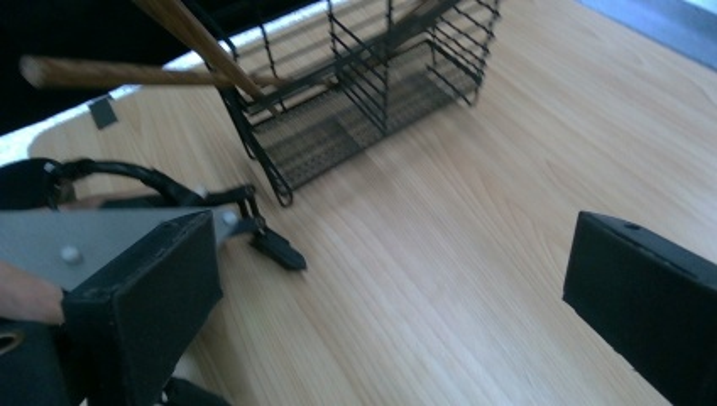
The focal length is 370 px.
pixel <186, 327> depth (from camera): 3 inches
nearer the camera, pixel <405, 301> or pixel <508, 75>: pixel <405, 301>
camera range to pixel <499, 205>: 11 inches
